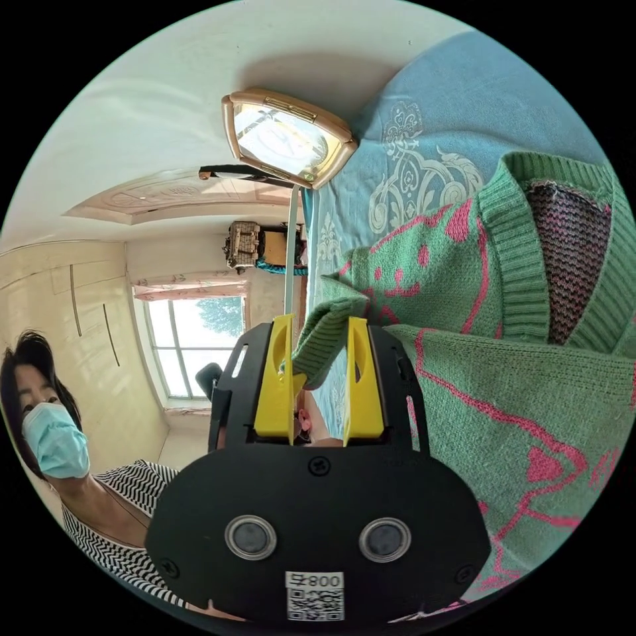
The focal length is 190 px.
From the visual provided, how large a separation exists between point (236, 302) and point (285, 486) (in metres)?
3.140

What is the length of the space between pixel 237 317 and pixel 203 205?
1.945m

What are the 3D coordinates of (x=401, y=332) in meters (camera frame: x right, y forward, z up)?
(0.093, 0.201, -0.011)

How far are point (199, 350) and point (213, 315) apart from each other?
811mm

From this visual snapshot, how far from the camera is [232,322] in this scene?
2965 mm

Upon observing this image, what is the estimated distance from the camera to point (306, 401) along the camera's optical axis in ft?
11.311

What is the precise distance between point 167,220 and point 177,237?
103.6cm

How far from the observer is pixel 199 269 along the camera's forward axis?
2.342m

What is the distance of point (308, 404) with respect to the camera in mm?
3279

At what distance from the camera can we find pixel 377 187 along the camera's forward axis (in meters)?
0.270

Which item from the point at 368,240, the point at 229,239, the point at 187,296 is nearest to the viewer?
the point at 368,240

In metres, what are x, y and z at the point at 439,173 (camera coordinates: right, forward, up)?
(0.141, 0.149, 0.175)

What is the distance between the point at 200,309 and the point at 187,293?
39.5 centimetres

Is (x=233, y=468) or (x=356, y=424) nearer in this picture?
(x=233, y=468)

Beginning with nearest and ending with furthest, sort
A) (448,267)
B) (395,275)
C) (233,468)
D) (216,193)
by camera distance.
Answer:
(233,468) < (448,267) < (395,275) < (216,193)

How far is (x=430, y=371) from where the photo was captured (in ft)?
0.515

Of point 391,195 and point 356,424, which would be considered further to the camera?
point 391,195

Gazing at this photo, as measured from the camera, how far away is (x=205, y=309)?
9.012 feet

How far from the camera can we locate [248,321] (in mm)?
2877

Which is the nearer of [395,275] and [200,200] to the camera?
[395,275]

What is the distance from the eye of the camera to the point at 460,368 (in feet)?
0.407

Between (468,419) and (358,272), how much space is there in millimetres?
260

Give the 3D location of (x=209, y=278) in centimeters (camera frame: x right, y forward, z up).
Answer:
(-162.4, 238.4, 64.3)
